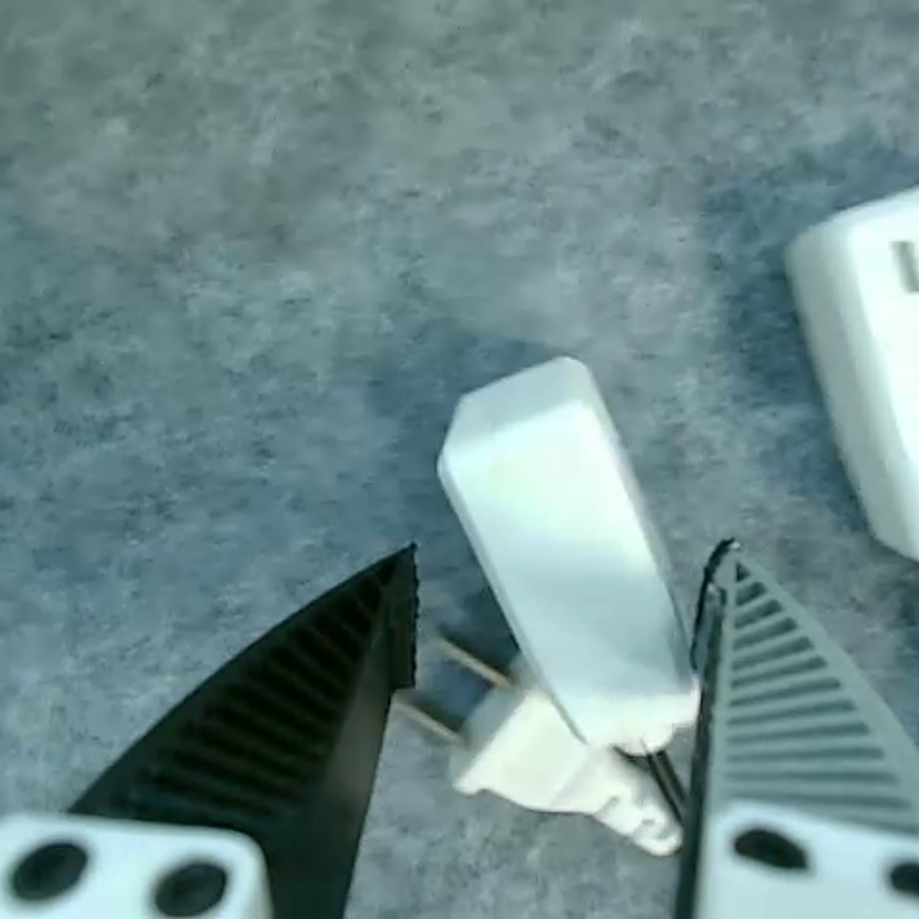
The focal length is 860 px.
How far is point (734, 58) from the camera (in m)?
0.143
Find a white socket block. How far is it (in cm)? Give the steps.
Position in the image: (533, 470)
Edges: (499, 596), (655, 533)
Size in the image = sqrt((655 - 499)**2 + (596 - 533)**2) = 168 px
Physical size ~ 2.7 cm
Distance = focal length * physical size / size in the image = 860 * 2.7 / 168 = 13.8 cm
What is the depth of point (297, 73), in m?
0.145
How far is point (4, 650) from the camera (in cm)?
16.1
